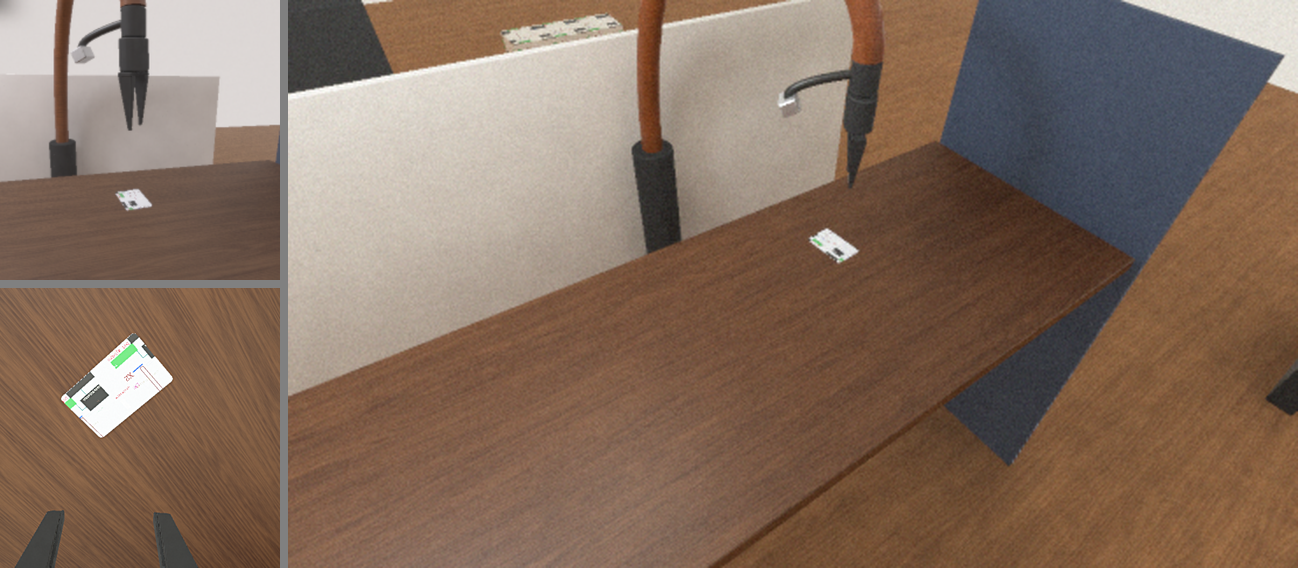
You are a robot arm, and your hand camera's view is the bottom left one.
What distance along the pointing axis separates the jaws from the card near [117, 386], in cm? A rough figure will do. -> 15cm.
